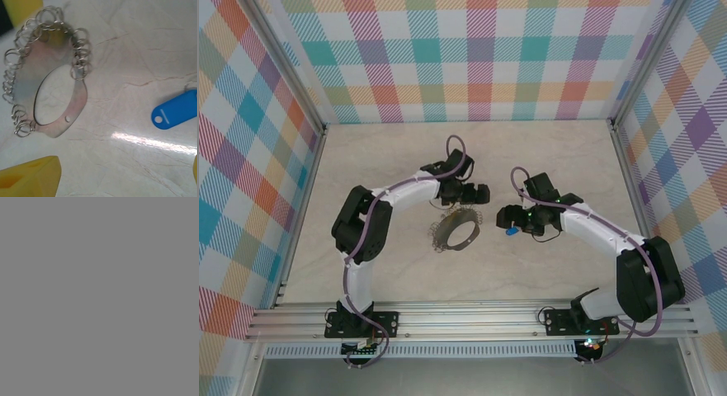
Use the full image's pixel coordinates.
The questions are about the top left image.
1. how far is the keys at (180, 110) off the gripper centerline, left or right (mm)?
Right 45 mm
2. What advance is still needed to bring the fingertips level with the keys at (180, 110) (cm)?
5.2 cm
